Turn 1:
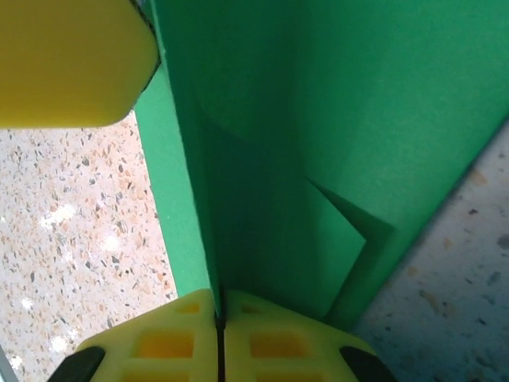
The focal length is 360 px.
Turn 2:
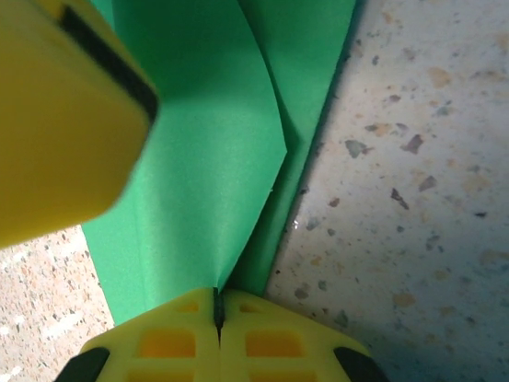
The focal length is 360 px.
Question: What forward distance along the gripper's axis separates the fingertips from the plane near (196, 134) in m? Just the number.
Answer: 0.014

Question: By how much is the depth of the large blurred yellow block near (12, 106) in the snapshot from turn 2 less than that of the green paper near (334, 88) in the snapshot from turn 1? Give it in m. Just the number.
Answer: 0.043

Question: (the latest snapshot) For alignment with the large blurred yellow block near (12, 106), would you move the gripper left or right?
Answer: left

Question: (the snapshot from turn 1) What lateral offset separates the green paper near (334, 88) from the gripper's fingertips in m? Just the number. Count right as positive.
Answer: +0.023

